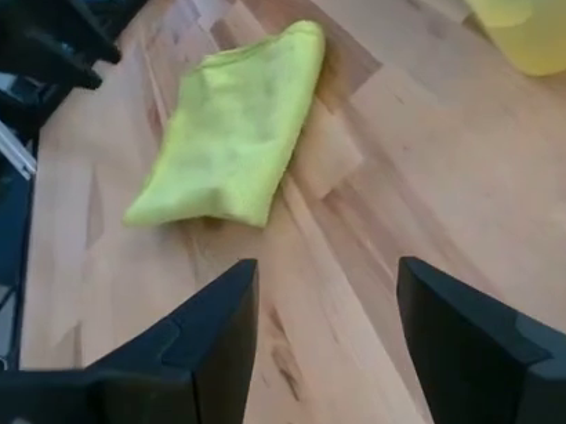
Q: how much further forward from the fingertips to the light green towel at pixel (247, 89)
Roughly is fine.
A: The remaining forward travel before the fingers are even with the light green towel is 24cm.
Q: Please say if the light green towel is on the left or right of the tool.
A: Aligning the TCP with the light green towel requires a shift to the left.
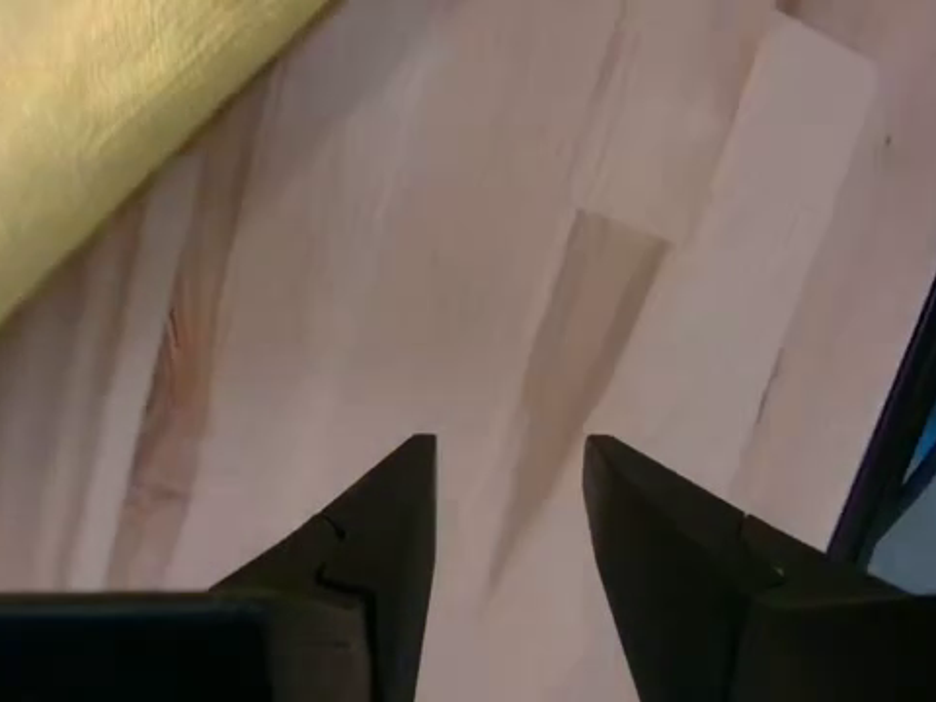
Q: how much further forward from the fingertips to the yellow microfibre towel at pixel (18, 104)
Roughly is fine.
A: The remaining forward travel before the fingers are even with the yellow microfibre towel is 4cm.
Q: Please say if the yellow microfibre towel is on the left or right of the tool.
A: Aligning the TCP with the yellow microfibre towel requires a shift to the left.
